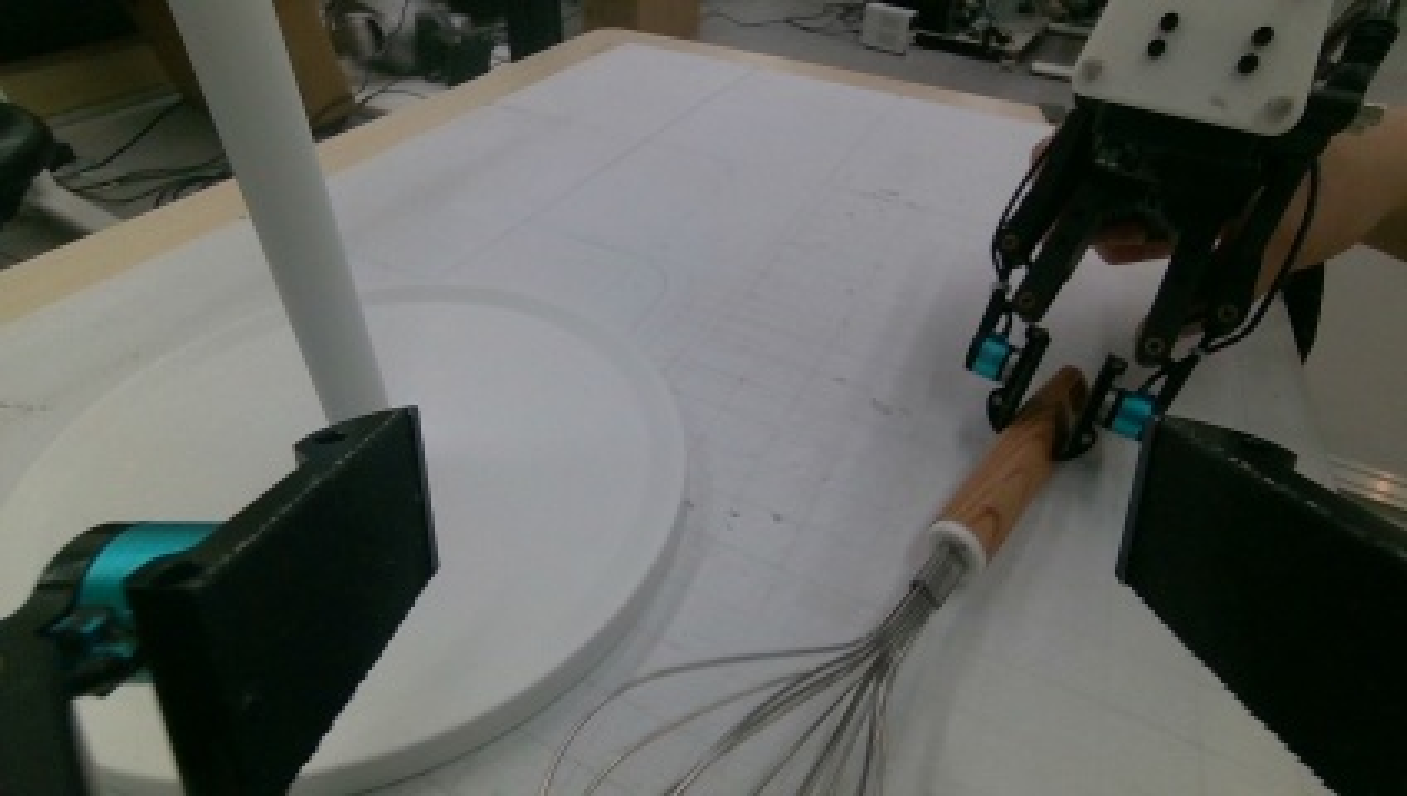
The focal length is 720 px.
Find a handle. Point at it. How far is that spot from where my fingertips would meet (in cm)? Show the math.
Where the fingertips would meet: at (765, 445), depth ~ 11.4 cm
Handle: at (1003, 482), depth ~ 23.1 cm
Forward = object depth - fingertip depth = 23.1 - 11.4 = 11.7 cm
Right of the fingertips ~ 8.7 cm
Down from the fingertips ~ 2.0 cm
Distance = sqrt(forward**2 + right**2 + down**2) = sqrt(11.7**2 + 8.7**2 + 2.0**2) = 14.7 cm
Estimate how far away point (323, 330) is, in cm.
19.8
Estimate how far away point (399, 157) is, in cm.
44.5
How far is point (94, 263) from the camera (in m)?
0.334
